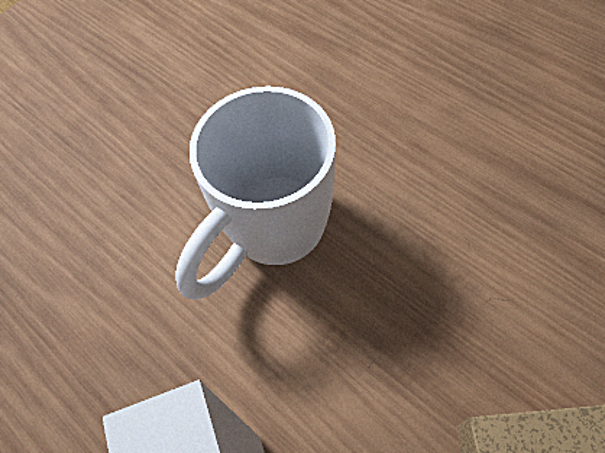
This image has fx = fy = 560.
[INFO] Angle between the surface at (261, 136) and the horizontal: 87°
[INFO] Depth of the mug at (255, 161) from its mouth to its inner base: 7.7 centimeters
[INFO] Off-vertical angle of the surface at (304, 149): 4°
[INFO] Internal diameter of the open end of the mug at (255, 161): 6.5 centimeters
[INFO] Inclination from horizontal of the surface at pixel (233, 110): 90°
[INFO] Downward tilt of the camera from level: 64°
